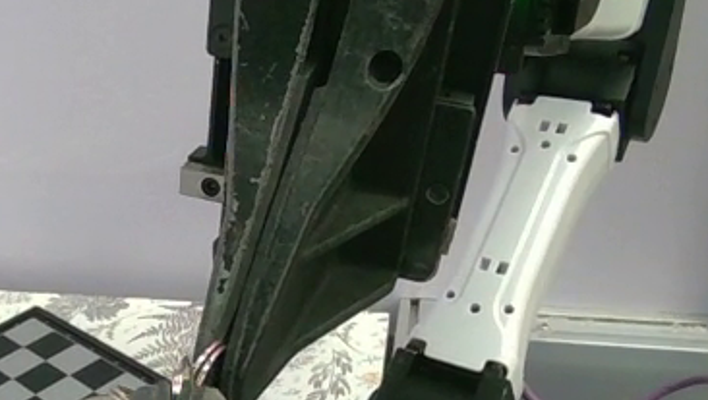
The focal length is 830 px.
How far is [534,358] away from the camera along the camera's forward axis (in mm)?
751

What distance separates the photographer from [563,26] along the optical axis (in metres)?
0.33

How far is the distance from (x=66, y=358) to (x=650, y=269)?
52.3cm

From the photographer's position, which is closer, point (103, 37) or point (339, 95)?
point (339, 95)

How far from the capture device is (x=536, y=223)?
51.6 cm

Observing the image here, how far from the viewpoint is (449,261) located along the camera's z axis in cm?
80.8

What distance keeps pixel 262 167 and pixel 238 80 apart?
0.02m

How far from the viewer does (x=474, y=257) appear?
0.51m

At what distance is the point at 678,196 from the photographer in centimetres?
76.0

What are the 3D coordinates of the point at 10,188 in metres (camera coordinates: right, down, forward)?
(-0.354, -0.015, 0.822)

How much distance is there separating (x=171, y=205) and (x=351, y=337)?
0.22 m

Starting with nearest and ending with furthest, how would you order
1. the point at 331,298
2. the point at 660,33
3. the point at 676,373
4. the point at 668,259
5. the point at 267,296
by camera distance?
the point at 267,296
the point at 331,298
the point at 660,33
the point at 676,373
the point at 668,259

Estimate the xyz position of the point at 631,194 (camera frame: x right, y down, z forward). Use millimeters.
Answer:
(229, -2, 762)

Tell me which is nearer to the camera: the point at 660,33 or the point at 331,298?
the point at 331,298

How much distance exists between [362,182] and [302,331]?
42 millimetres

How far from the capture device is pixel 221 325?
16.7 cm

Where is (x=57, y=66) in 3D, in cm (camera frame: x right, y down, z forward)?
(-27.9, -12.7, 76.4)

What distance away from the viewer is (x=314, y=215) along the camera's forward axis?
0.18 metres

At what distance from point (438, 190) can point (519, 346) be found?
0.28 m

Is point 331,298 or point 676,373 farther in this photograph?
point 676,373

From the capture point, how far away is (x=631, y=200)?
764mm

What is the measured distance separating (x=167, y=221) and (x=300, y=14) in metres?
0.66

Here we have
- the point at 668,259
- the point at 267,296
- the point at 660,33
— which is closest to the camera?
the point at 267,296
